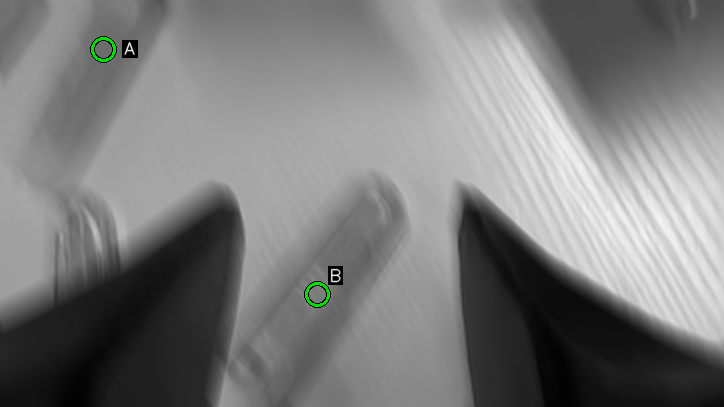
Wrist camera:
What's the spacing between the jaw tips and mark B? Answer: Around 113 millimeters.
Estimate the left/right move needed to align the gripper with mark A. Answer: 101 millimeters left.
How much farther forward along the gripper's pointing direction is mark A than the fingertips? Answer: Around 127 millimeters.
